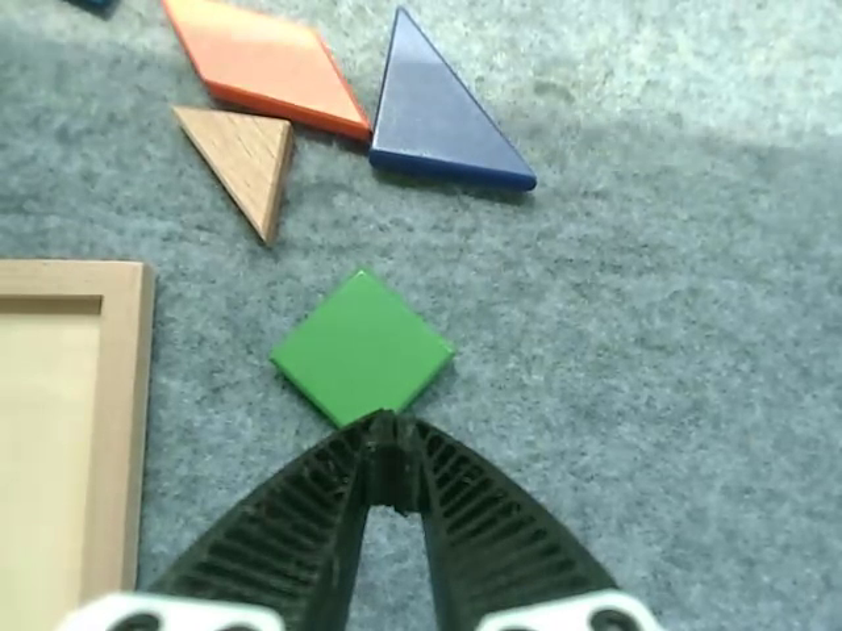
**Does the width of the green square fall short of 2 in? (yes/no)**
Yes.

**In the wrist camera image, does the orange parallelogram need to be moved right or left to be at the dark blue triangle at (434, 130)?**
Right.

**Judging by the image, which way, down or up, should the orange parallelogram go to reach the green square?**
Down.

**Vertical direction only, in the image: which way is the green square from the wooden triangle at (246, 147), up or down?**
Down.

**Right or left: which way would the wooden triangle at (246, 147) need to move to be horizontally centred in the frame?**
Right.

